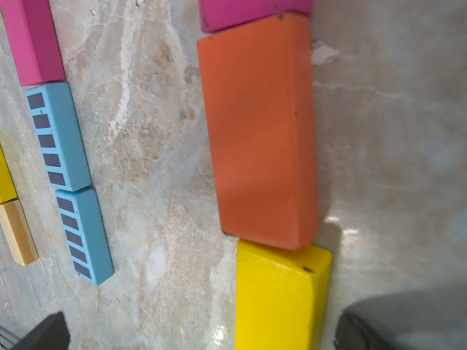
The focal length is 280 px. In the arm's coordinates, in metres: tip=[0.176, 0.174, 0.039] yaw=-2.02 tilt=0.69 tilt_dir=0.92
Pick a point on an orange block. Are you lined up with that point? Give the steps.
Orange block: at (254, 58)
Going straight down, the gripper lands at: (237, 299)
Offset right in the picture ≈ 0.004 m
Offset up in the picture ≈ 0.081 m
Picture right, in the arm's axes = (cos(yaw), sin(yaw)) = (cos(-2.02), sin(-2.02)) = (-0.434, -0.901)
Picture up, in the arm's axes = (-sin(yaw), cos(yaw)) = (0.901, -0.434)
Move = offset right × picture right + offset up × picture up = 0.004 × (-0.434, -0.901) + 0.081 × (0.901, -0.434) = (0.071, -0.039) m
Goal = tip + move = (0.176, 0.174) + (0.071, -0.039) = (0.247, 0.135) m
Distance to move = √(0.071² + (-0.039)²) = 0.081 m
Lined up (within 0.02 m)? 0.081 ≥ 0.02, so no
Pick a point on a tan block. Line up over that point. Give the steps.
Tan block: at (11, 213)
Going straight down, the gripper lands at: (237, 299)
Offset right in the picture ≈ -0.253 m
Offset up in the picture ≈ -0.049 m (measured parallel to the ground, though from here the point appears above the landing spot)
Picture right, in the arm's axes = (cos(yaw), sin(yaw)) = (cos(-2.02), sin(-2.02)) = (-0.434, -0.901)
Picture up, in the arm's axes = (-sin(yaw), cos(yaw)) = (0.901, -0.434)
Move = offset right × picture right + offset up × picture up = -0.253 × (-0.434, -0.901) + (-0.049) × (0.901, -0.434) = (0.066, 0.249) m
Goal = tip + move = (0.176, 0.174) + (0.066, 0.249) = (0.242, 0.423) m
Distance to move = √(0.066² + 0.249²) = 0.258 m
Lined up before moving (within 0.02 m)? 0.258 ≥ 0.02, so no
